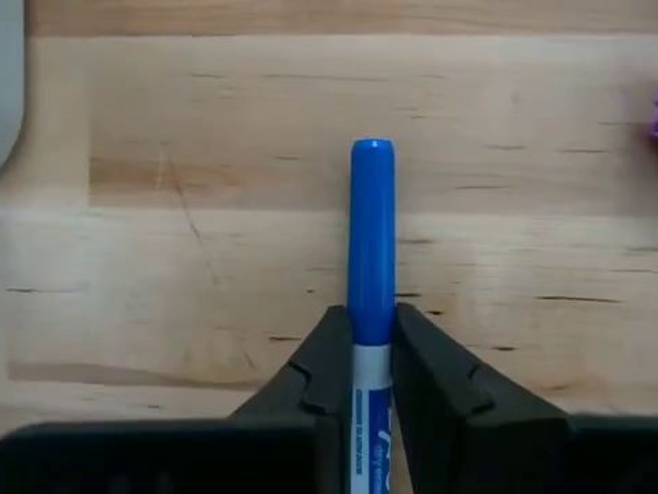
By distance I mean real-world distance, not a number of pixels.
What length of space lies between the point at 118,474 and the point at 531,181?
94 mm

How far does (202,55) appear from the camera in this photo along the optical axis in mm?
100

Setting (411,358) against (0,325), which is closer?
(411,358)

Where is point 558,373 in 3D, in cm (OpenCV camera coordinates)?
(5.3, 2.9, 10.1)

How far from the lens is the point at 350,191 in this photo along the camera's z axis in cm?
9.2

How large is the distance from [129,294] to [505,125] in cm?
9.3

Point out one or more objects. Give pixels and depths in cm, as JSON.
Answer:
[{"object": "blue-capped marker", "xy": [373, 218], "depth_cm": 8.9}]

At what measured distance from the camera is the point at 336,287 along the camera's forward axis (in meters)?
0.101

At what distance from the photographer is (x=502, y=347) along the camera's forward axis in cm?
10.1

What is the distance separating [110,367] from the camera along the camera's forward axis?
0.104m

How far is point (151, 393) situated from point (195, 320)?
0.067 ft

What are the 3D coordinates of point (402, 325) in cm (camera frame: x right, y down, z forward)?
(1.5, 1.6, 9.0)

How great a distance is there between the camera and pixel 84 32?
0.100 meters

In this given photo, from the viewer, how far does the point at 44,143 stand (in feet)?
0.334

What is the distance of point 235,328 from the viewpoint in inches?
4.04

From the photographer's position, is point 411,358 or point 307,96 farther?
point 307,96

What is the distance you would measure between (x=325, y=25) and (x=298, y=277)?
0.056m
